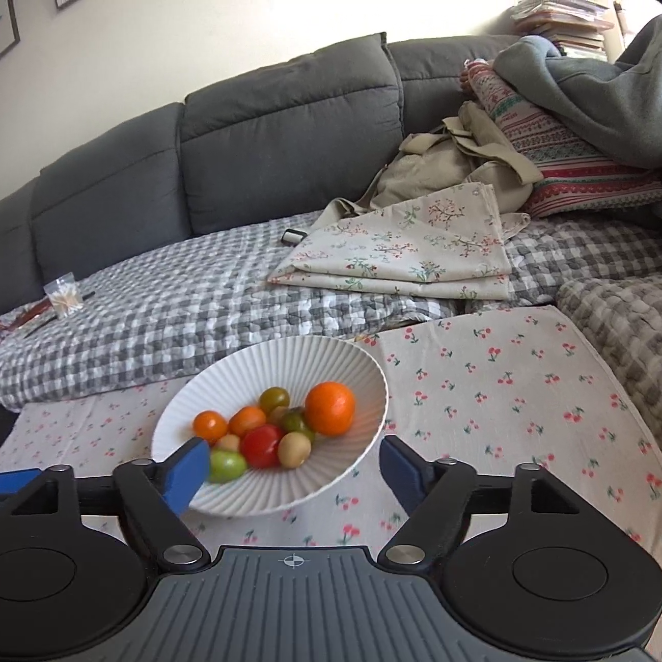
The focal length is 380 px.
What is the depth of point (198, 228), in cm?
93.2
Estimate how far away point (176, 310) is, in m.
0.519
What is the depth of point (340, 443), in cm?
29.0
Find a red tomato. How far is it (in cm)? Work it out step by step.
Position in the image: (258, 446)
Opposite edges: (257, 468), (265, 424)
Size in the image = √((265 − 257)² + (468 − 424)²) = 45 px
True size ≈ 3.8 cm
Distance from the camera = focal length × true size / size in the image = 380 × 3.8 / 45 = 32.1 cm
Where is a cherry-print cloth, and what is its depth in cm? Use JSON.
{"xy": [496, 389], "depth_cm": 30.4}
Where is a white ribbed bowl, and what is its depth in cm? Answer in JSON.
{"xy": [295, 364], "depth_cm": 38.9}
